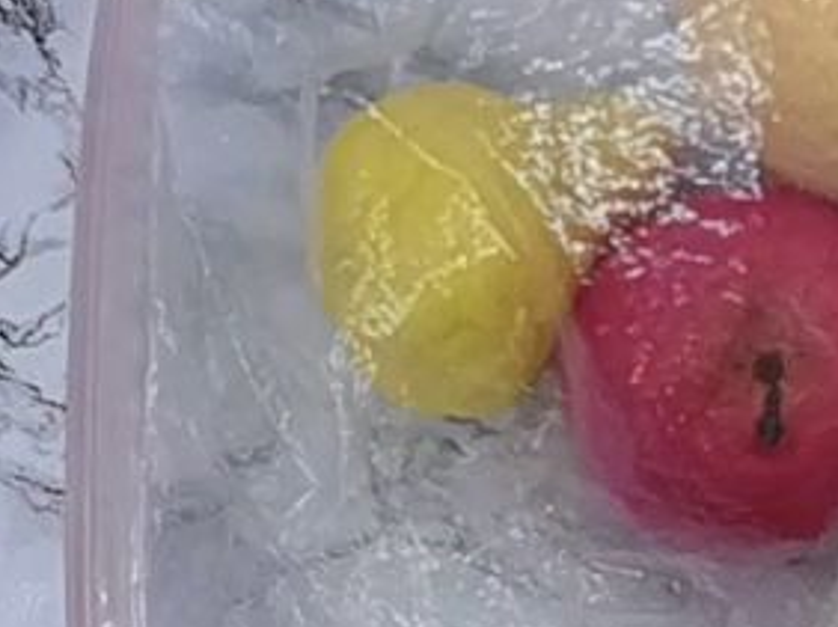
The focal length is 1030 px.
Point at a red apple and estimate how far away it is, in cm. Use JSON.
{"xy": [738, 334], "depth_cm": 17.7}
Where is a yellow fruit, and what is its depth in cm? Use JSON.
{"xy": [468, 200], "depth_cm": 19.0}
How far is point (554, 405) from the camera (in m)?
0.244
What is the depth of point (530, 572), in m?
0.231
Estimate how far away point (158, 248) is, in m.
0.285
